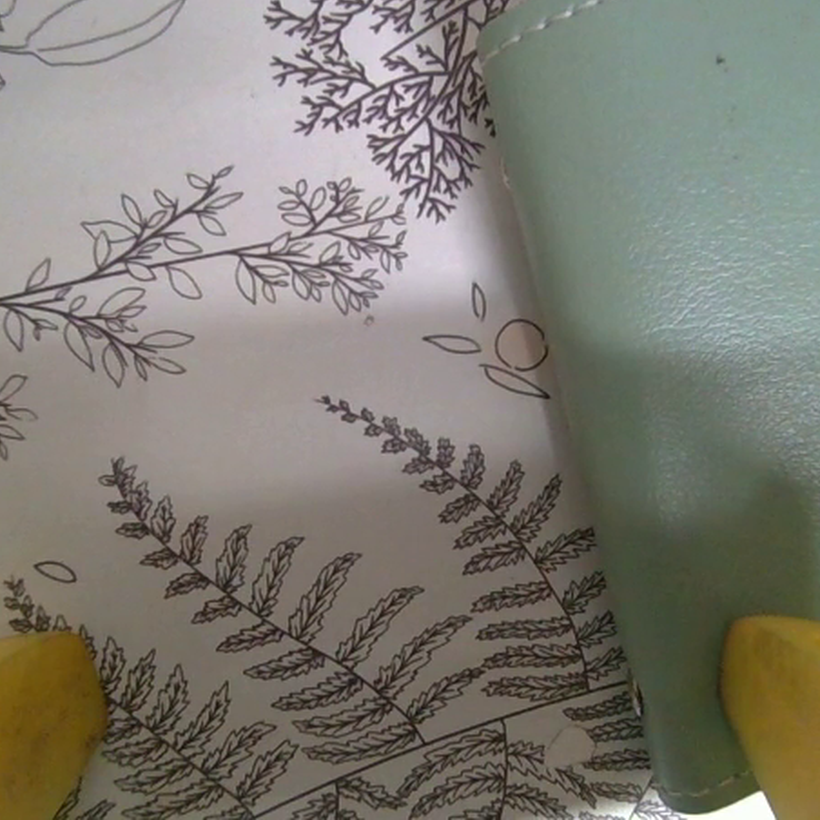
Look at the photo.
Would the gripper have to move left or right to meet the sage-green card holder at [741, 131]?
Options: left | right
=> right
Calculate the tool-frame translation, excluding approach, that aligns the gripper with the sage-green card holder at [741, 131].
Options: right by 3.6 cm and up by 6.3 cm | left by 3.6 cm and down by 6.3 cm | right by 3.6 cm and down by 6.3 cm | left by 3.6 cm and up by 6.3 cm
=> right by 3.6 cm and up by 6.3 cm
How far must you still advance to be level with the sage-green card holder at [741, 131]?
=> 1.7 cm
